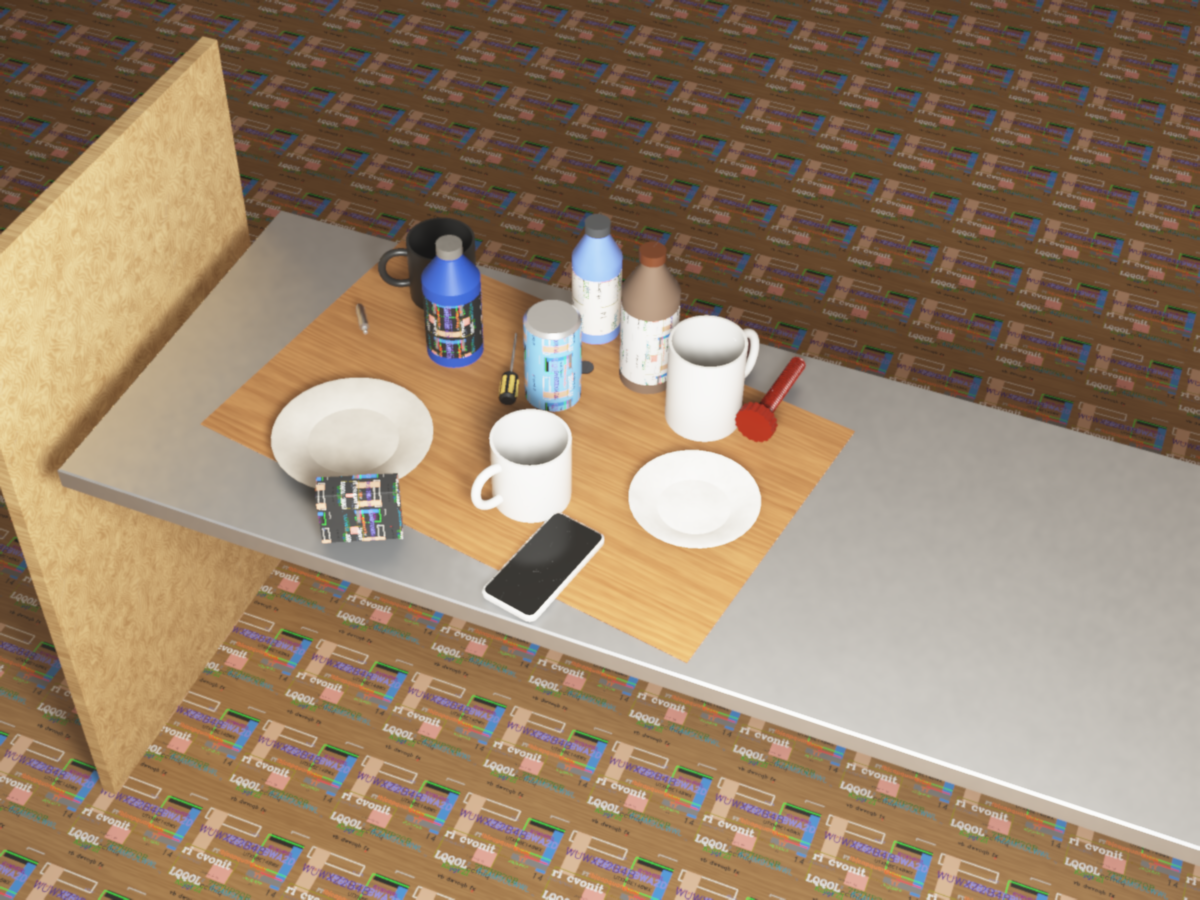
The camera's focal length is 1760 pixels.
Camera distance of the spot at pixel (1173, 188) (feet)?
11.4
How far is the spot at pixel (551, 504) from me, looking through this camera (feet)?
6.3
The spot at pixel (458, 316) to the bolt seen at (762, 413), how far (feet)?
1.2
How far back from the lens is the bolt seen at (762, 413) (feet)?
6.5
